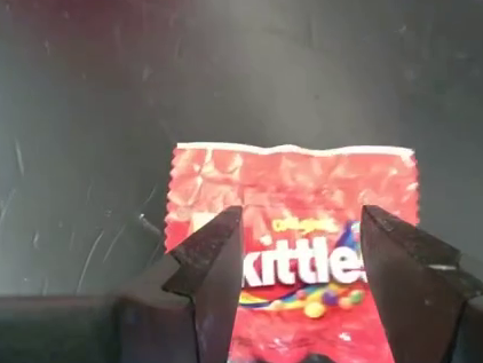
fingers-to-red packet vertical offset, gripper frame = Up 0.3 centimetres.
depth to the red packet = 12.5 centimetres.
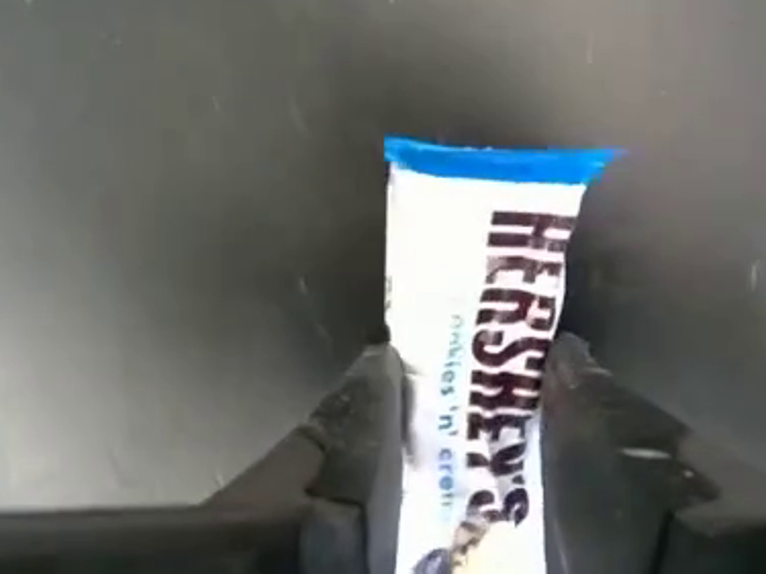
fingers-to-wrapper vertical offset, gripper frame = Up 3.0 centimetres.
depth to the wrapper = 9.6 centimetres.
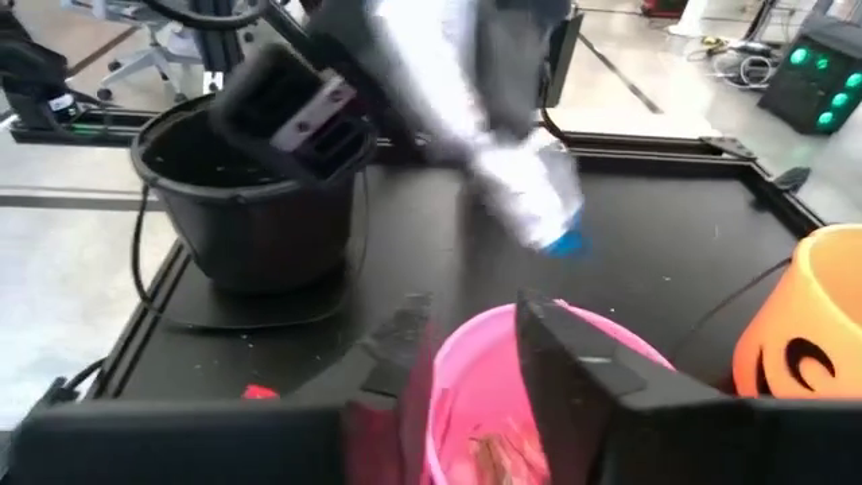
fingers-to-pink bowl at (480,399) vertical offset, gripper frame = Down 14.1 centimetres.
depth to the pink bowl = 28.4 centimetres.
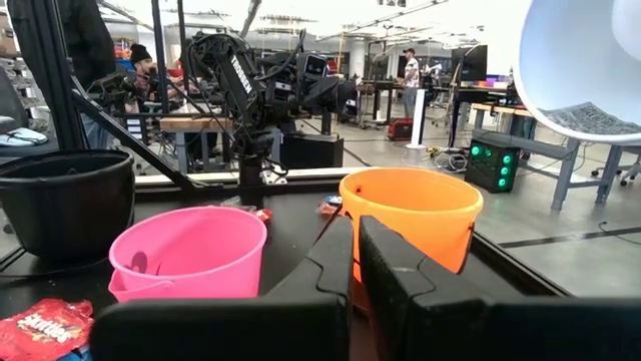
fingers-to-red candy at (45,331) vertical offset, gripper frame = Down 19.1 centimetres.
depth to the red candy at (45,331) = 30.9 centimetres.
